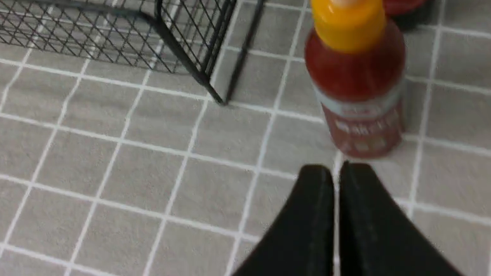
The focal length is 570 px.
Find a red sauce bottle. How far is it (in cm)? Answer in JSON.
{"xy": [356, 43], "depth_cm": 25.0}
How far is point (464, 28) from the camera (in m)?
0.399
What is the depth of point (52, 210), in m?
0.380
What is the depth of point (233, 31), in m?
0.422
